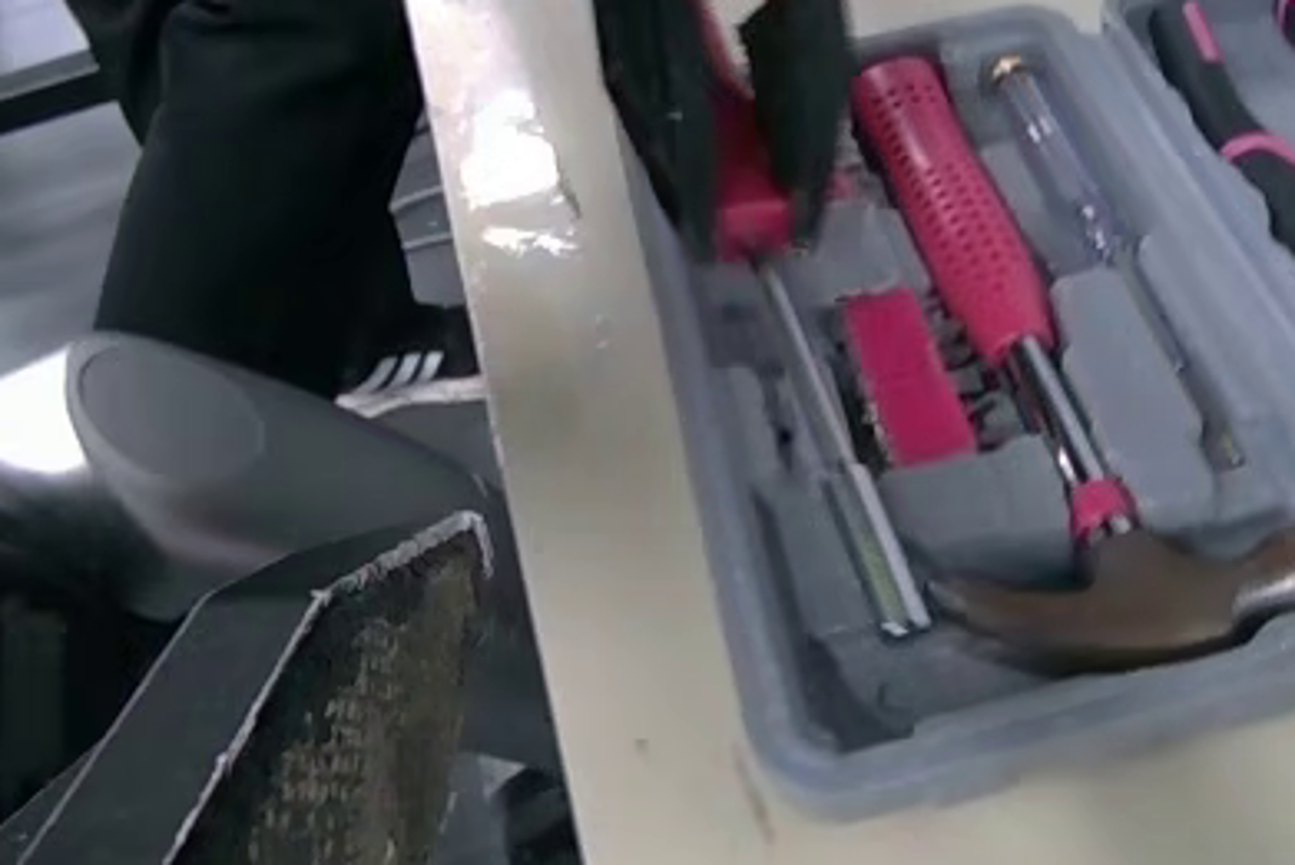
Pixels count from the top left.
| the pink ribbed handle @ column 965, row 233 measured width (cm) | 2.1 |
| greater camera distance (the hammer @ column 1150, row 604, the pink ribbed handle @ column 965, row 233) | pink ribbed handle |
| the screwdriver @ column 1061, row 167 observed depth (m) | 0.301 |
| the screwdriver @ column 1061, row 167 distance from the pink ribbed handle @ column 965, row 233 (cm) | 3.7 |
